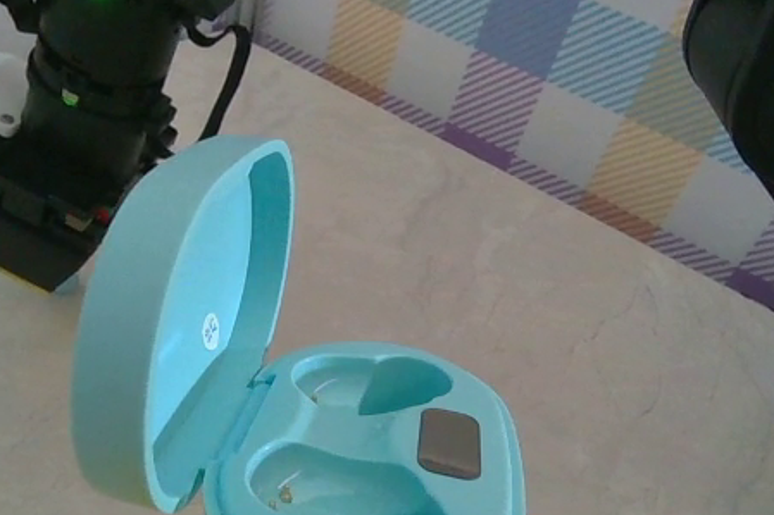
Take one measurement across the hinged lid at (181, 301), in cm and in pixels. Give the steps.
True span ≈ 4.5 cm
Opposite edges: (136, 502), (220, 136)
Span in the image = √((220 - 136)² + (502 - 136)²) = 376 px
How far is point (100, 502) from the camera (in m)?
0.32
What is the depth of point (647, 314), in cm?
56.3
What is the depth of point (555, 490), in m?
0.40
